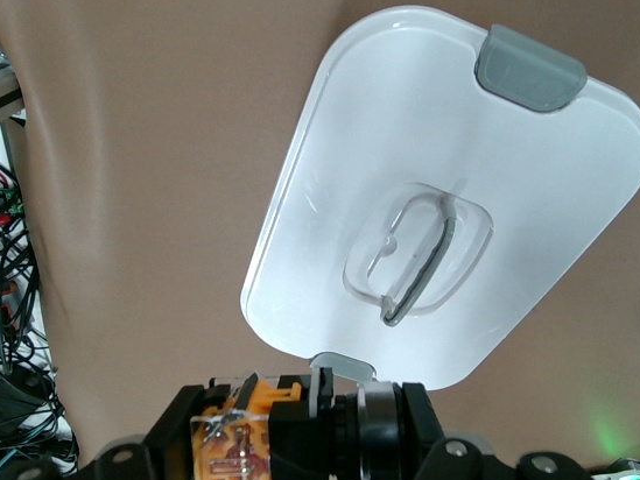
Pixel column 492, row 276 has a depth from the camera of 0.361 m.
Measured point to point, the large white rounded-rectangular plastic box at column 445, row 200 and the brown table at column 166, row 106 are 0.314 m apart.
Relative to the camera, the large white rounded-rectangular plastic box at column 445, row 200 sits at a depth of 0.321 m.
Between pixel column 196, row 40 and pixel column 610, row 467, the distance is 0.909 m.
distance from pixel column 307, row 461 to pixel column 1, row 457 is roughly 1.080 m
The distance between the lens and the brown table at column 166, row 106 is 0.473 m.
Looking through the camera, pixel column 1, row 457 is about 0.921 m away.
From the viewpoint, pixel column 196, row 40 is farther than pixel column 528, row 86 by approximately 0.162 m.
